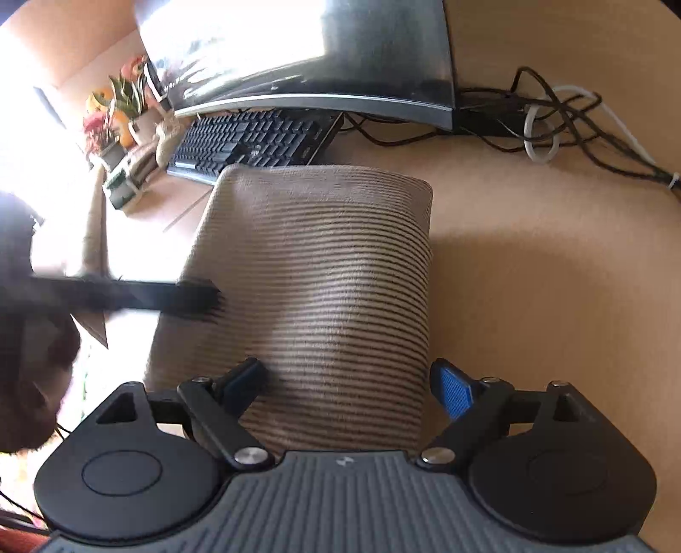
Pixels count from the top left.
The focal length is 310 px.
Can you tell how far the striped garment at (323,272) is from the camera? Give it in cm.
Answer:
14.2 centimeters
Tell me how far it is between the striped garment at (323,272) and point (354,444). Give it in cm.
Answer:
7.3 centimeters
From the camera, how far is point (500,376)? Give it in cm.
Answer:
17.6 centimeters
Report the point-to-point distance between point (299,407) and point (500,376). Give it in cm.
Answer:
12.5 centimeters
Need the closer of point (299,178) and point (300,280) to the camera.
Answer:
Point (300,280)
What's the depth of point (353,234) in this frame? Give it in cm.
Answer:
15.2 centimeters
